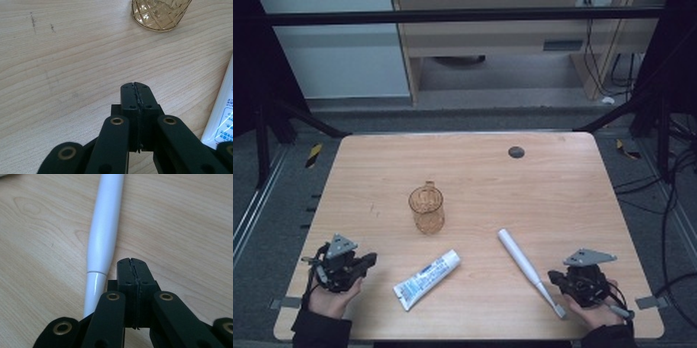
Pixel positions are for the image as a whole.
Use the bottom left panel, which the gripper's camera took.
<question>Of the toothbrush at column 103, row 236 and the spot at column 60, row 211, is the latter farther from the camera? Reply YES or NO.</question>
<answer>YES</answer>
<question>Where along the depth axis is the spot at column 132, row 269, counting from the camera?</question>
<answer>about 0.092 m</answer>
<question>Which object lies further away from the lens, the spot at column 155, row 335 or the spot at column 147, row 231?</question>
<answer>the spot at column 147, row 231</answer>
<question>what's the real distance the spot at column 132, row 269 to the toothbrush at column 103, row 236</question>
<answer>about 0.060 m</answer>
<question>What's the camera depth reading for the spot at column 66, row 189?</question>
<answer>about 0.188 m</answer>
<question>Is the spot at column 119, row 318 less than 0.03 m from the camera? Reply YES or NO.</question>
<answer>NO</answer>
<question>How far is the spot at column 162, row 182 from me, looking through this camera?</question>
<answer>about 0.179 m</answer>
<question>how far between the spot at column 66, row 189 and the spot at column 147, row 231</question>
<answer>about 0.111 m</answer>
